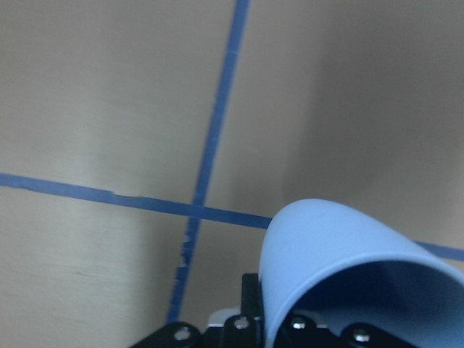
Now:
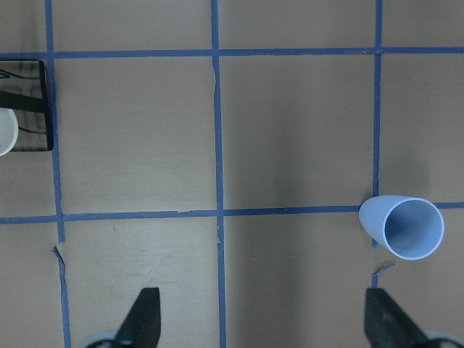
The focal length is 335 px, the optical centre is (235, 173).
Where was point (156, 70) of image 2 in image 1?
out of view
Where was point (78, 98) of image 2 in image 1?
out of view
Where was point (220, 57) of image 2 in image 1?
out of view
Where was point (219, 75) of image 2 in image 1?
out of view
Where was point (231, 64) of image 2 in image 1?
out of view
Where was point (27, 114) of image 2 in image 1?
out of view
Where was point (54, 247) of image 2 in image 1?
out of view
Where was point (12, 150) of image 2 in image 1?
out of view
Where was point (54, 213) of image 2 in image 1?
out of view
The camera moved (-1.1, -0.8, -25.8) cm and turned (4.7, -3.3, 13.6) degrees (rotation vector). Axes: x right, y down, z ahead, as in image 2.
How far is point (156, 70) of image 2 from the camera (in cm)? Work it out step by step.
Match in image 1: out of view, so can't triangulate
Depth by eye: about 49.5 cm
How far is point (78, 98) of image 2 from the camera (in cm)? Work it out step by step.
Match in image 1: out of view, so can't triangulate
Depth by eye: about 49.5 cm
